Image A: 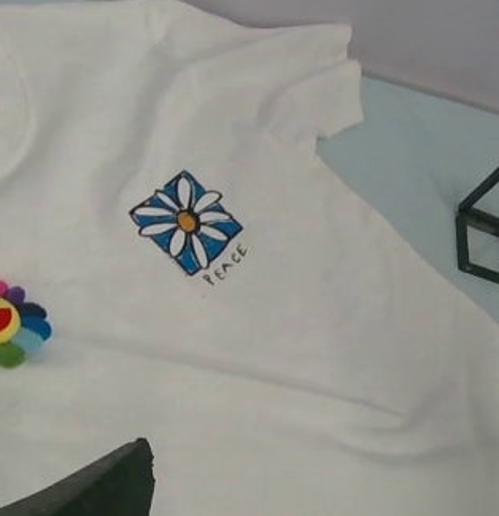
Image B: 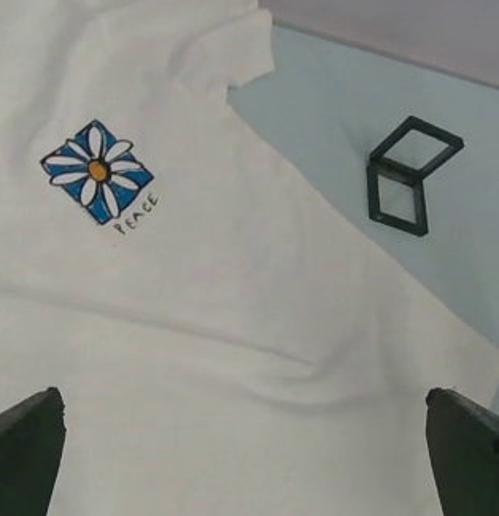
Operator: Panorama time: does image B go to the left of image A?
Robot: No
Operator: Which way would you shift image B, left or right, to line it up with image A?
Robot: Right
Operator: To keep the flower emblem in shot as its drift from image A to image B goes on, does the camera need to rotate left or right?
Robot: Left
